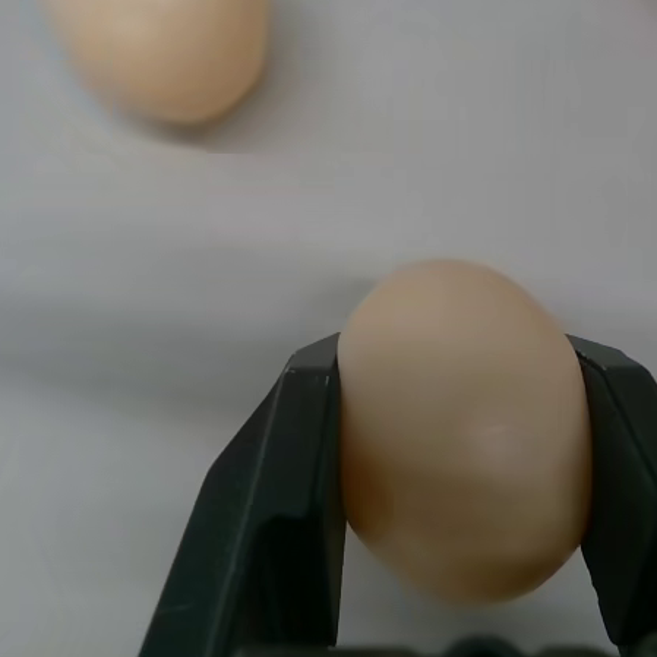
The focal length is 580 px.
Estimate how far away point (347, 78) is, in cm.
12.0
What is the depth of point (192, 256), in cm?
10.7
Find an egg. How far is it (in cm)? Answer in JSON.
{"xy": [467, 442], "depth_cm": 7.0}
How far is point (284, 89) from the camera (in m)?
0.117
